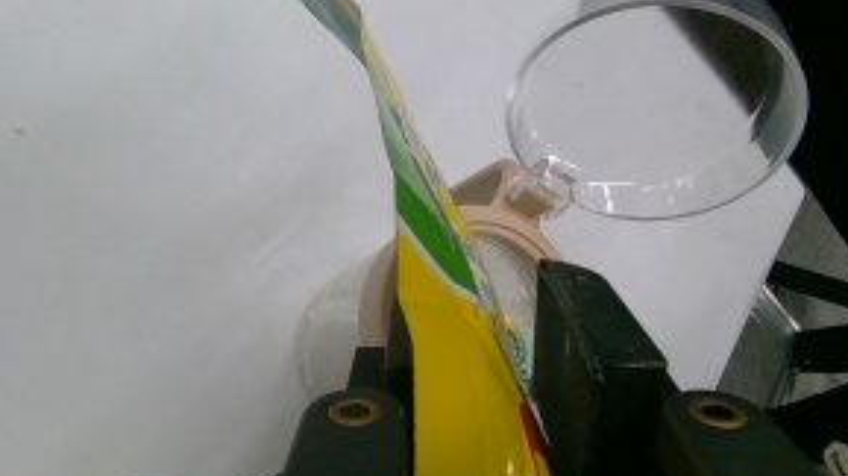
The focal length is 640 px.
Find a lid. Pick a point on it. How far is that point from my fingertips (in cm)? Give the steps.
Where the fingertips would meet: at (488, 317), depth ~ 11.2 cm
Lid: at (661, 92), depth ~ 18.6 cm
Ahead = object depth - fingertip depth = 18.6 - 11.2 = 7.4 cm
Right of the fingertips ~ 5.7 cm
Down from the fingertips ~ -6.4 cm
Distance = sqrt(ahead**2 + right**2 + down**2) = sqrt(7.4**2 + 5.7**2 + (-6.4)**2) = 11.3 cm
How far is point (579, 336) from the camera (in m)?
0.085
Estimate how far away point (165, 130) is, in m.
0.260
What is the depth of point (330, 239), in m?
0.286
